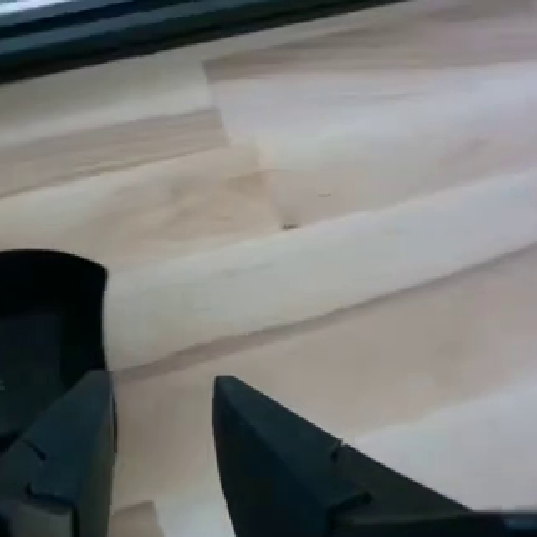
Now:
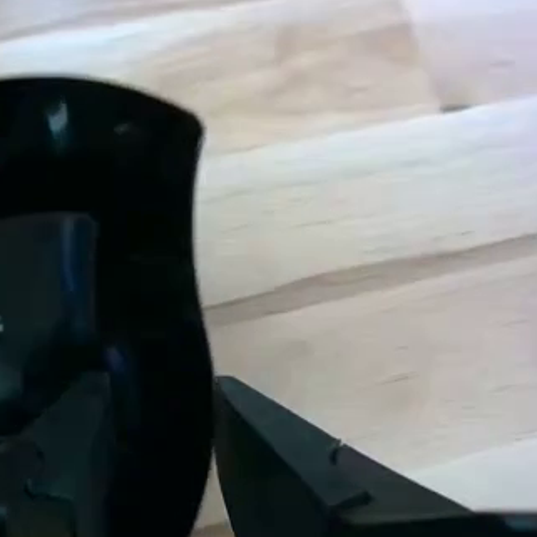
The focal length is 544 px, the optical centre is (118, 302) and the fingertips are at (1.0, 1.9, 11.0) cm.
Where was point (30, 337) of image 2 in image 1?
[22, 391]
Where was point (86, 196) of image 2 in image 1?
[48, 303]
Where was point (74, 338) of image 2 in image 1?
[50, 390]
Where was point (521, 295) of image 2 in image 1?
[333, 350]
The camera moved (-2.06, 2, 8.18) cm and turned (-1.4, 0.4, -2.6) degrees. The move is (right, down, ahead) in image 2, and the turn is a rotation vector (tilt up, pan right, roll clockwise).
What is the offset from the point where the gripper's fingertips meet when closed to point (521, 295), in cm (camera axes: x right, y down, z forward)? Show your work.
Match in image 1: (333, 350)
Lens distortion: small
Without the rotation = (333, 350) rotated by (1.4, -0.4, 2.6) degrees = (326, 346)
Disparity in x = 326 - 521 = -195 px
Pixels from centre = 326 - 118 = 208 px
Depth = (focal length * move right - pixels from centre * move ahead) / disparity = (544 * (-2.06) - 208 * 8.18) / (-195) = (-1120.64 - 1701.44) / (-195) = -2822.08 / (-195) = 14.5 cm
Right of the camera ~ 10.9 cm
Down from the camera ~ -0.2 cm
From the fingertips = (right, down, depth) - fingertips = (10.9, -0.2, 14.5) - (1.0, 1.9, 11.0) = (9.9, -2.1, 3.5) cm
Would the fingertips close on that exact spot? no
